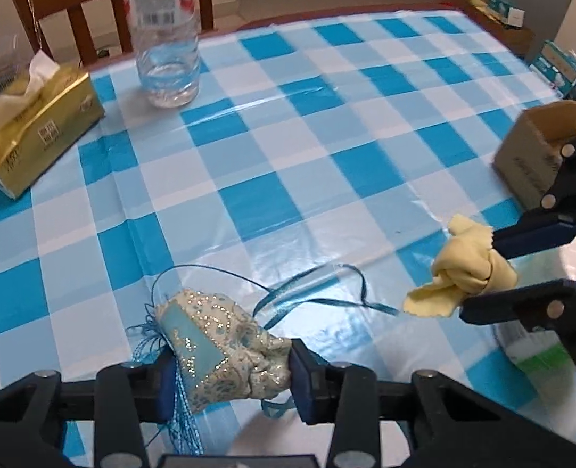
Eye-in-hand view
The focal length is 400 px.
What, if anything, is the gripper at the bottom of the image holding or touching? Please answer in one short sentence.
The gripper at the bottom is touching a shiny pouch with trailing blue cords.
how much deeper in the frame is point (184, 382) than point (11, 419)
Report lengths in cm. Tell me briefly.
Estimated 6.1 centimetres.
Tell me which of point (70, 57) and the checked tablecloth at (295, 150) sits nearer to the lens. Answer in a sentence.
The checked tablecloth at (295, 150) is nearer.
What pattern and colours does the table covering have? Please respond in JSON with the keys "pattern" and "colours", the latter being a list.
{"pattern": "checked", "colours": ["blue", "white"]}
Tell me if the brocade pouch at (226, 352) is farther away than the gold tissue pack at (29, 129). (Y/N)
N
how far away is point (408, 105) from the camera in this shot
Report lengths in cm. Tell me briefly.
Around 42.6 centimetres.
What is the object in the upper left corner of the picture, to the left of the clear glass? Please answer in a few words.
A gold tissue box
